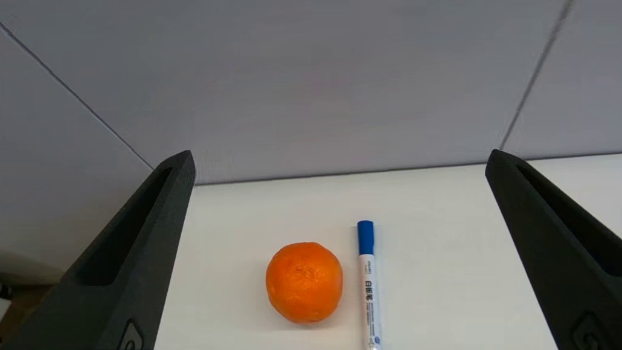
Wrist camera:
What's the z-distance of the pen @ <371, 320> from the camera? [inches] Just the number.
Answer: 14.9
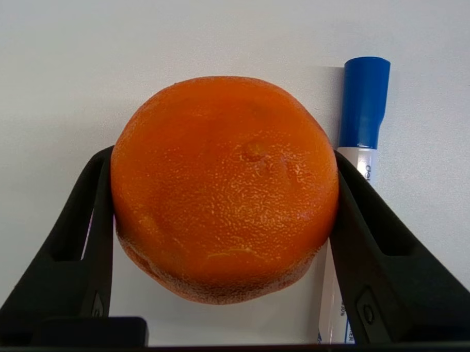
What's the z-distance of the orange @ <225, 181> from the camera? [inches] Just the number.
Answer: 3.2
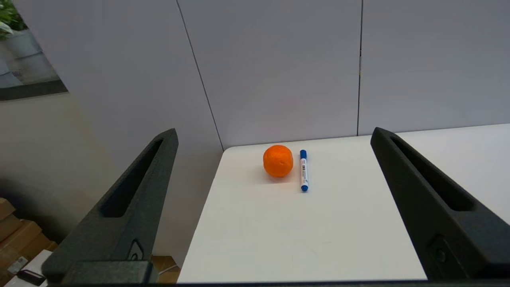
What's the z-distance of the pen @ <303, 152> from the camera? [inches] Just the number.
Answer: 27.1
